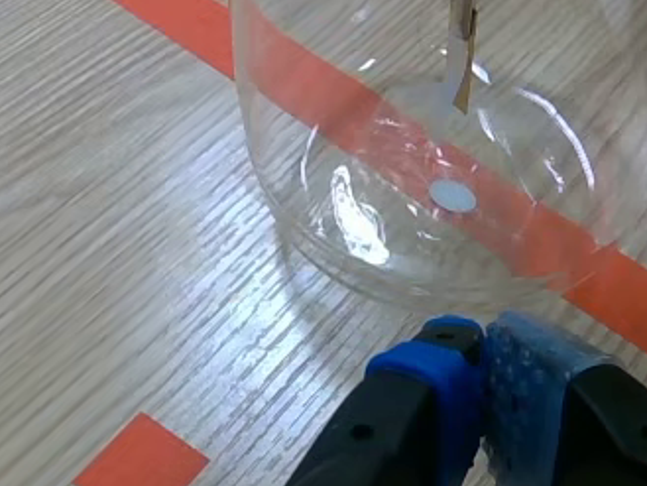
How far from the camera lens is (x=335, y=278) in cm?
18.4

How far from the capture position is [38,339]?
7.18 inches

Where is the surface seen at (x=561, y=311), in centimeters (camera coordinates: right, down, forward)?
(5.5, 1.6, 17.4)

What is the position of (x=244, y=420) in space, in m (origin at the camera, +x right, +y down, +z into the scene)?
(-0.017, 0.038, 0.166)

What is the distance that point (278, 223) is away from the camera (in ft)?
0.64

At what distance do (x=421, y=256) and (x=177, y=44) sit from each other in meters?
0.10

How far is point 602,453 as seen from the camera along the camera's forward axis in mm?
87

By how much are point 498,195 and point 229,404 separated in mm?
82

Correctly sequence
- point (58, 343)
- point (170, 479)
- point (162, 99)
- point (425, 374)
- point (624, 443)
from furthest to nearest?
point (162, 99)
point (58, 343)
point (170, 479)
point (425, 374)
point (624, 443)

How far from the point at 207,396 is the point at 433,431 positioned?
0.08 meters

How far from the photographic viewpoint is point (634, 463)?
7.9 centimetres

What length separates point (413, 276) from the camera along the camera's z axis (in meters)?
0.18

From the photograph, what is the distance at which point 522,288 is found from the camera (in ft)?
0.58

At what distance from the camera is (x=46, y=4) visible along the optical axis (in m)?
0.25

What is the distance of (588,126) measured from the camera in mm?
204

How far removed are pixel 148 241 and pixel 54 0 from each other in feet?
0.32

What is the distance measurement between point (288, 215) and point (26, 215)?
6.5 cm

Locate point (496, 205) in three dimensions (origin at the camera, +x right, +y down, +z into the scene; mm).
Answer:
(43, -9, 189)

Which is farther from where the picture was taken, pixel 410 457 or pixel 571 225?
pixel 571 225

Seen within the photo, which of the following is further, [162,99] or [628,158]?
[162,99]

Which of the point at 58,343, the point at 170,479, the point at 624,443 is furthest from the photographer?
the point at 58,343
